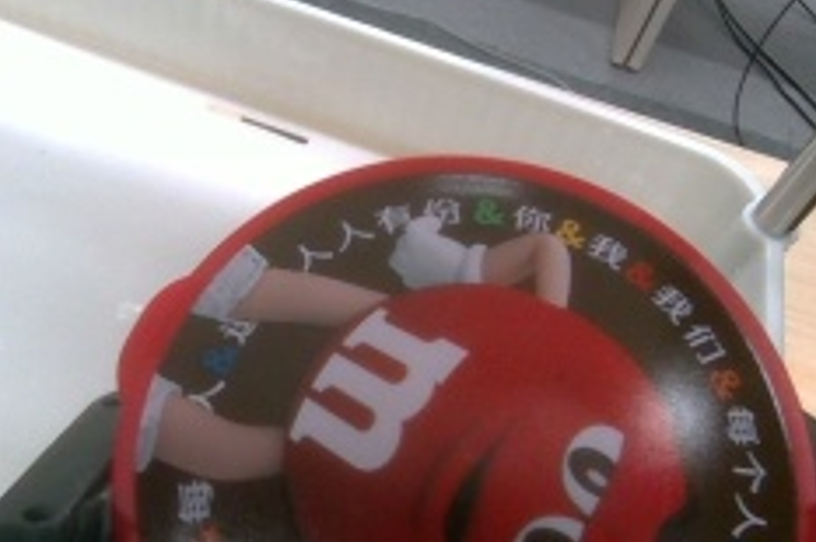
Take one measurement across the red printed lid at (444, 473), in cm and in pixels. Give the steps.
True span ≈ 6.6 cm
Edges: (113, 473), (814, 473)
Span in pixels = 814 - 113 = 701 px
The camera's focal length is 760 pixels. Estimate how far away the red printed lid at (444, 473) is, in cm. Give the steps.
Depth = focal length × true span / span in pixels = 760 × 6.6 / 701 = 7.2 cm
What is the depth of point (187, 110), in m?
0.253
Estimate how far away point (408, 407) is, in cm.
7.3
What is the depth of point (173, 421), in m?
0.073
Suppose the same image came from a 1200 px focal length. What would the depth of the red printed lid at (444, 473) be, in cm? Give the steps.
Depth = focal length × true span / span in pixels = 1200 × 6.6 / 701 = 11.3 cm
